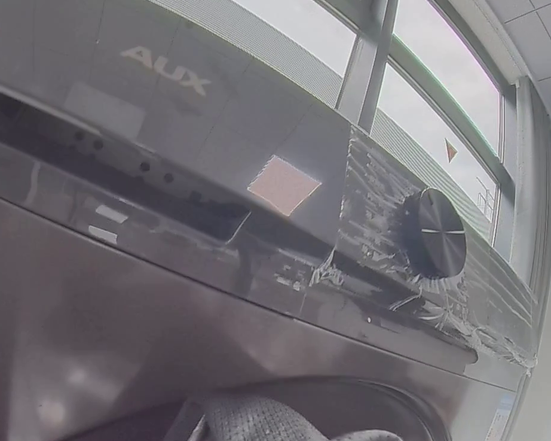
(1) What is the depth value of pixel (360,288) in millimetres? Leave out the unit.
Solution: 172
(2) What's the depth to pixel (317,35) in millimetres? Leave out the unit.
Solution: 1249
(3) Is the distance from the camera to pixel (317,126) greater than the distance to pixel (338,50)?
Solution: No
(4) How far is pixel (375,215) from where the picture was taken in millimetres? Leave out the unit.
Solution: 181
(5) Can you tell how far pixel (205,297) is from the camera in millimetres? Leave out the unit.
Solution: 135
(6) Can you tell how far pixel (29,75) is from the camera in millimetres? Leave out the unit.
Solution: 97
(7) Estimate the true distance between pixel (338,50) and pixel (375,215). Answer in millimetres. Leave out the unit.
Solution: 1372
